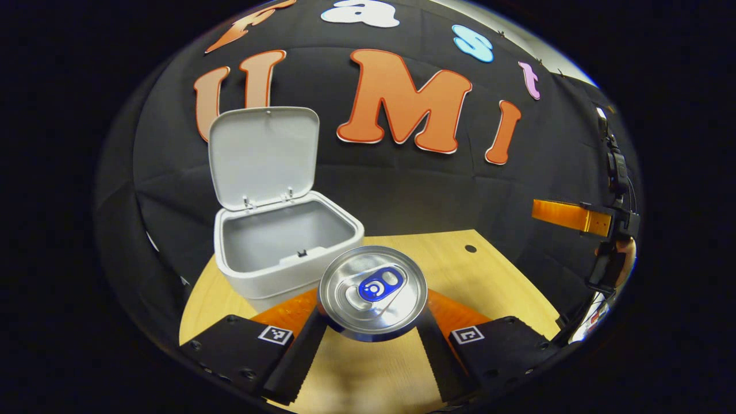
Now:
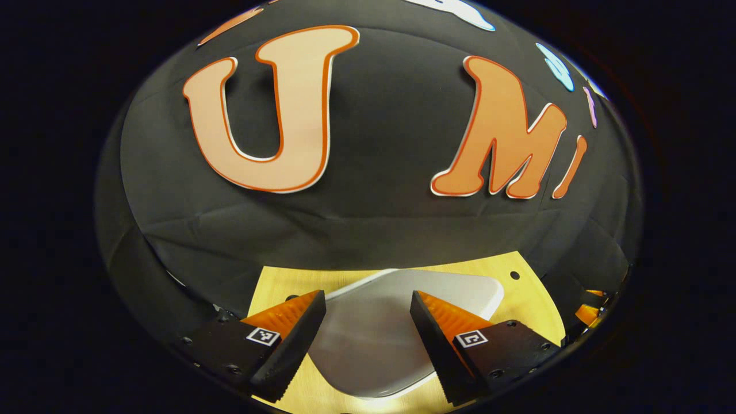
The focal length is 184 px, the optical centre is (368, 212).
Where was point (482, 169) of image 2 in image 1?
[378, 121]
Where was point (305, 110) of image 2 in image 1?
[258, 95]
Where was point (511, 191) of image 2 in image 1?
[420, 143]
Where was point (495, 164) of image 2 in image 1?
[391, 117]
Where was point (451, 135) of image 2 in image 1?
[345, 100]
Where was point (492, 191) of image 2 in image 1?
[397, 140]
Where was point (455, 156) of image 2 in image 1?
[351, 112]
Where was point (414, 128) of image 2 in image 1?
[318, 98]
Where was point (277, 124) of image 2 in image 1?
[244, 104]
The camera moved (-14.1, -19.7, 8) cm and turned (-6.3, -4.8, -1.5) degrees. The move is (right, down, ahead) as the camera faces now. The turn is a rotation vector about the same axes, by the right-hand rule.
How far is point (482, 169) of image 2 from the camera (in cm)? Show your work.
Match in image 1: (378, 121)
Lens distortion: too large to triangulate
Estimated depth ≈ 27.8 cm
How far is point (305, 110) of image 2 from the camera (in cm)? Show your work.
Match in image 1: (258, 95)
Lens distortion: too large to triangulate
Estimated depth ≈ 18.5 cm
